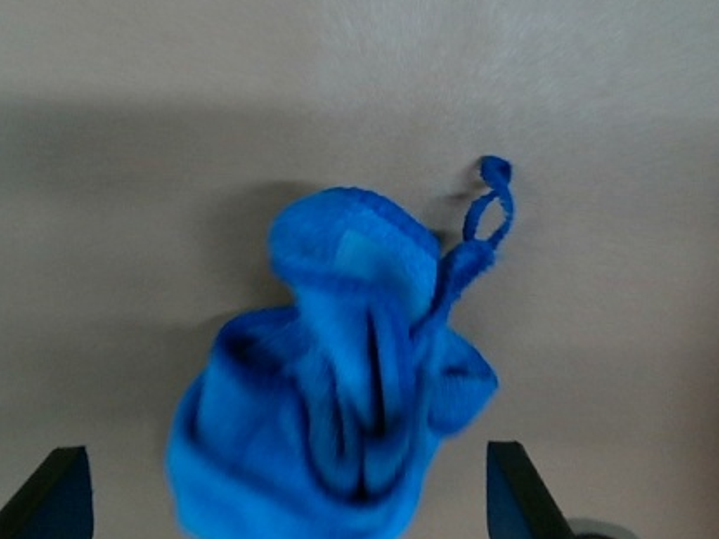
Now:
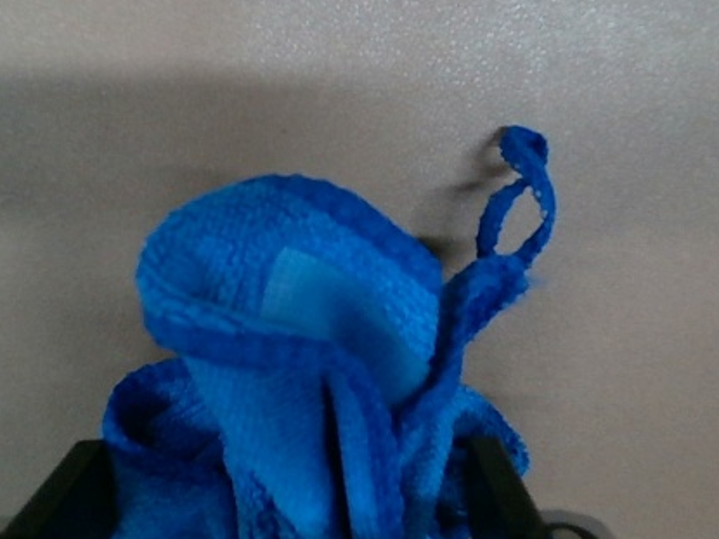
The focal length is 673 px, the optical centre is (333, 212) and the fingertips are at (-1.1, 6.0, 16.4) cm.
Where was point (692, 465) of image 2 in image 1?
[613, 394]
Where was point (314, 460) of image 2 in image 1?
[362, 356]
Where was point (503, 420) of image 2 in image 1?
[481, 356]
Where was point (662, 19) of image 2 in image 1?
[591, 85]
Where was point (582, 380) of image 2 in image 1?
[535, 329]
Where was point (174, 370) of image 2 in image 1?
[259, 319]
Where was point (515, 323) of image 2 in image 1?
[488, 287]
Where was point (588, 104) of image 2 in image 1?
[540, 142]
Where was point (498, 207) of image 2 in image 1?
[476, 209]
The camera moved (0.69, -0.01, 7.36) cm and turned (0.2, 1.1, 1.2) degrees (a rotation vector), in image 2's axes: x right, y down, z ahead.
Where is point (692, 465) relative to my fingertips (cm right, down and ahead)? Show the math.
Match in image 1: (613, 394)
Lens distortion: small
Without the rotation = (613, 394) rotated by (-0.2, -1.1, -1.2) degrees = (602, 389)
Shift in x = 602 − 692 = -90 px
Pixels from centre = 602 − 333 = 269 px
Depth = (focal length × move right − pixels from centre × move ahead) / shift = (673 × 0.69 − 269 × 7.36) / (-90) = (464.37 − 1979.84) / (-90) = -1515.47 / (-90) = 16.8 cm
Right of the camera = (x − centre x) × depth / focal length = (692 − 333) × 16.8 / 673 = 9.0 cm
Down from the camera = (y − centre y) × depth / focal length = (465 − 212) × 16.8 / 673 = 6.3 cm
Offset = (right, down, depth) − fingertips = (9.0, 6.3, 16.8) − (-1.1, 6.0, 16.4) = (10.1, 0.3, 0.4) cm
Between the fingers? no
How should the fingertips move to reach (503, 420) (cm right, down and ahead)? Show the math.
Match in image 1: (481, 356)
Lens distortion: small
Without the rotation = (481, 356) rotated by (-0.2, -1.1, -1.2) degrees = (471, 355)
Shift in y = 355 − 420 = -65 px
Pixels from centre = 355 − 212 = 143 px
Depth = (focal length × move down − pixels from centre × move ahead) / shift = (673 × (-0.01) − 143 × 7.36) / (-65) = (-6.73 − 1052.48) / (-65) = -1059.21 / (-65) = 16.3 cm
Right of the camera = (x − centre x) × depth / focal length = (503 − 333) × 16.3 / 673 = 4.1 cm
Down from the camera = (y − centre y) × depth / focal length = (420 − 212) × 16.3 / 673 = 5.0 cm
Offset = (right, down, depth) − fingertips = (4.1, 5.0, 16.3) − (-1.1, 6.0, 16.4) = (5.2, -1.0, -0.1) cm
Between the fingers? no
